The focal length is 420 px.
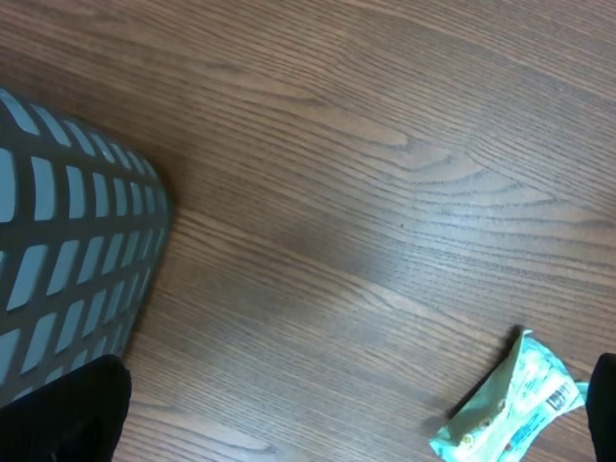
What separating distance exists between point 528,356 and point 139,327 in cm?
31.9

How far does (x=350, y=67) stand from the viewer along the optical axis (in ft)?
1.103

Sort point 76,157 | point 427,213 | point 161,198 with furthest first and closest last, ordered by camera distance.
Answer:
point 427,213, point 161,198, point 76,157

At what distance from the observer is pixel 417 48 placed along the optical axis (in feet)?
1.084

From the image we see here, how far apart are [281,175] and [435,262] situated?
0.146 meters

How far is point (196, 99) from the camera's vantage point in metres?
0.349

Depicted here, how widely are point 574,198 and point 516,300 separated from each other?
0.320 ft

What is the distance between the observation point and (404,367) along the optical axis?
345 millimetres

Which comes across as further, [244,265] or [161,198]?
[244,265]

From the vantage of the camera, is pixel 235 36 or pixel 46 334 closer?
pixel 46 334

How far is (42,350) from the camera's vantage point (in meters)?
0.200

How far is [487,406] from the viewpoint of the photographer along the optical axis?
12.45 inches

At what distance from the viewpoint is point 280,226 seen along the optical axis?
34.8 cm

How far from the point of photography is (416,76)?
332mm

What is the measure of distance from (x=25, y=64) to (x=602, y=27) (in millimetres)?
472

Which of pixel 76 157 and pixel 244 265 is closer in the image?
pixel 76 157

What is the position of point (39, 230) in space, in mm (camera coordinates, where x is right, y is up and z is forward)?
(-102, 0, 168)

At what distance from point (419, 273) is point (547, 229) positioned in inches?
4.45

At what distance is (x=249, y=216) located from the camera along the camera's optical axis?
13.78 inches

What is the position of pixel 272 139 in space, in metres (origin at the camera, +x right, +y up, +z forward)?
(-0.028, 0.075, 0.345)

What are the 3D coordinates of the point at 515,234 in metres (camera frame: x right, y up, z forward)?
(0.172, -0.003, 0.330)

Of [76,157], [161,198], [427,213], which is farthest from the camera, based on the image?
[427,213]

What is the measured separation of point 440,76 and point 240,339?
273 mm
